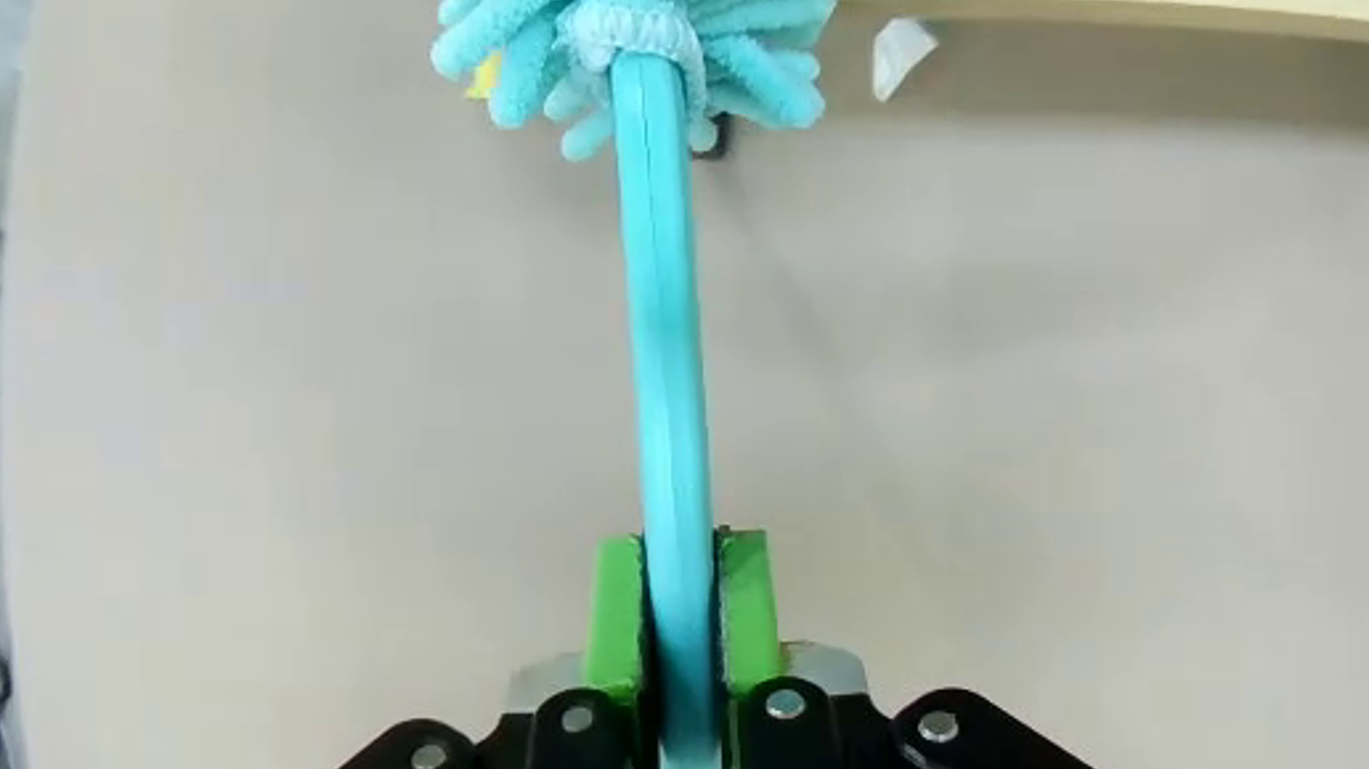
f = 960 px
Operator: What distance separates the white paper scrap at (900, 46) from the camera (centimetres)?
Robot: about 34.3 cm
